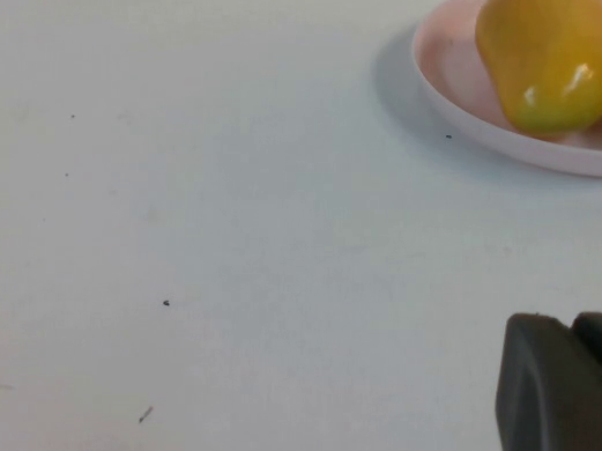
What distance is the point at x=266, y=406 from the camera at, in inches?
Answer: approximately 9.9 in
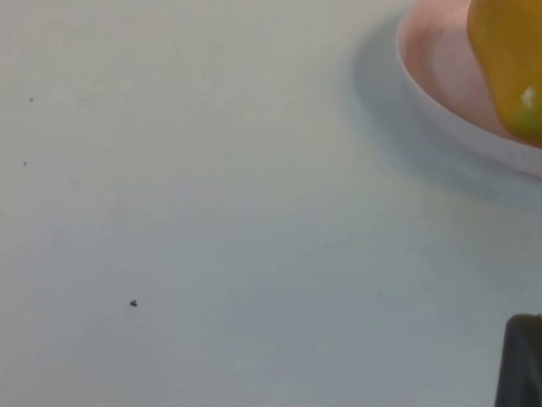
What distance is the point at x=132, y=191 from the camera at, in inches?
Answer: approximately 13.2 in
